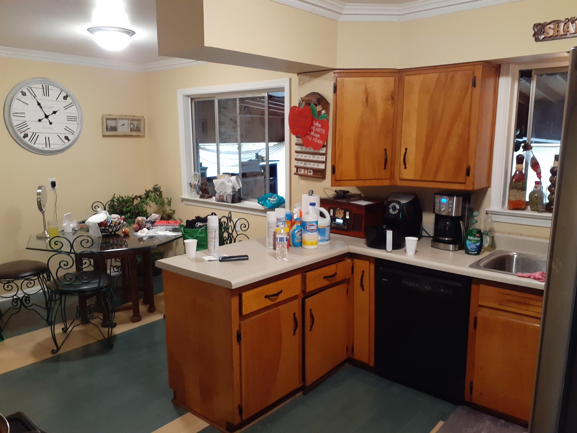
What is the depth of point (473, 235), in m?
2.796
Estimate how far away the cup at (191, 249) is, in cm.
275.2
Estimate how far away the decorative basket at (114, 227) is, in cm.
443.6
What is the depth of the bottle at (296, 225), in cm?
303.0
